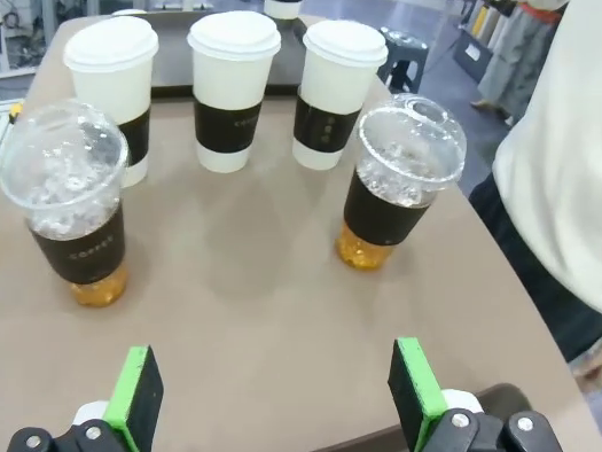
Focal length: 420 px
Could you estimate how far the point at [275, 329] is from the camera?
35.3 centimetres

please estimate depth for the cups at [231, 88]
37.9 centimetres

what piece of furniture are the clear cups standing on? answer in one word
table

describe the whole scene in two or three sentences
several white lidded paper cups and two clear plastic cups with amber-coloured contents at the bottom stand on a brownish table. two gripper fingers with green edges reach in from the bottom of the view. someone in a white top stands at the right, with a cluttered room behind.

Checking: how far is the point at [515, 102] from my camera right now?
263.5 centimetres

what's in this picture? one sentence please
a table with white paper cups and clear plastic cups on it, all with dark sleeves, and two green and black gripper fingers at the bottom edge.

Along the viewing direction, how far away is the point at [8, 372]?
26.9 centimetres

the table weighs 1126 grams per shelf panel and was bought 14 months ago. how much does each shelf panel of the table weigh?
each shelf panel weighs 1126 grams.

